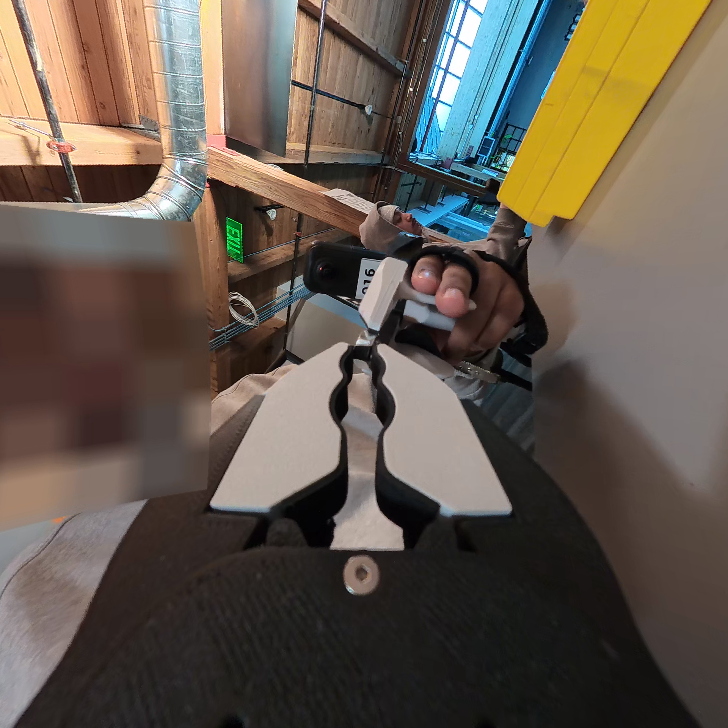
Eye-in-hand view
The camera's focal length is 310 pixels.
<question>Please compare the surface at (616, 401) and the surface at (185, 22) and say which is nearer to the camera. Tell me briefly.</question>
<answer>Closer: the surface at (616, 401)</answer>
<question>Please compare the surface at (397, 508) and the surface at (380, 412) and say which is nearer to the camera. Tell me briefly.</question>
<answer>Closer: the surface at (397, 508)</answer>
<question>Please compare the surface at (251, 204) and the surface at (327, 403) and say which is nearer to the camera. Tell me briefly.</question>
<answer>Closer: the surface at (327, 403)</answer>
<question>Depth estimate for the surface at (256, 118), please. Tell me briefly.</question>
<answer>About 209.4 cm from the camera.</answer>
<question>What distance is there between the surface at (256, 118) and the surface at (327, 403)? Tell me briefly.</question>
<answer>Approximately 272.4 cm.</answer>
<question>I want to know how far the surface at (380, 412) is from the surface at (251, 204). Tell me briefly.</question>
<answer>It comes to 400.1 cm.</answer>
